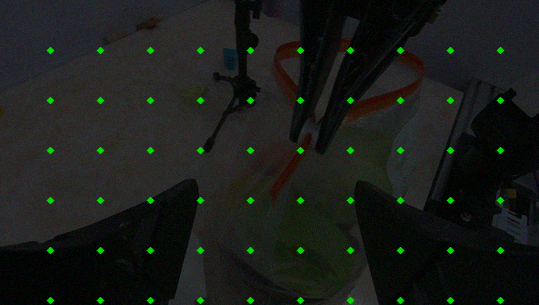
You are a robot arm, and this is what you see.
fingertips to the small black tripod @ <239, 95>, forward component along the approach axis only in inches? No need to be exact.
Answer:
Around 11 inches
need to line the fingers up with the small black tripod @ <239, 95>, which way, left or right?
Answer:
Left
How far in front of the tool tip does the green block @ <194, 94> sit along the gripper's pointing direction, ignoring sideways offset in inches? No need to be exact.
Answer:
Around 12 inches
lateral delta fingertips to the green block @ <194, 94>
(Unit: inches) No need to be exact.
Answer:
6 inches left
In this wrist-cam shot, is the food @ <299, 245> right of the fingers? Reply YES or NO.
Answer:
YES
